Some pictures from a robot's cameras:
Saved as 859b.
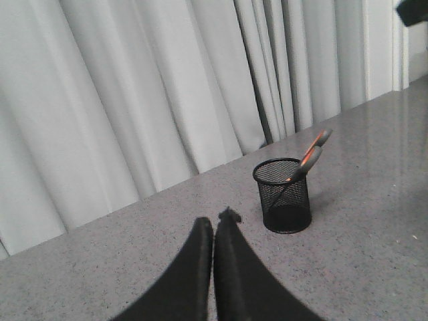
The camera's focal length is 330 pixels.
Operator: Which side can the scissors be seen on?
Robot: right
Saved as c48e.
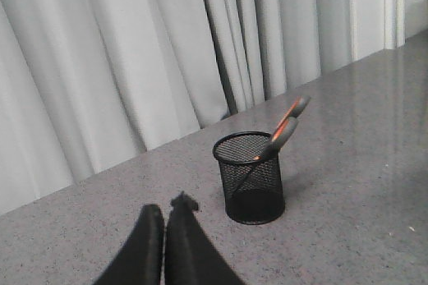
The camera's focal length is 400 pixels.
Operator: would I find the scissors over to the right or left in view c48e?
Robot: right
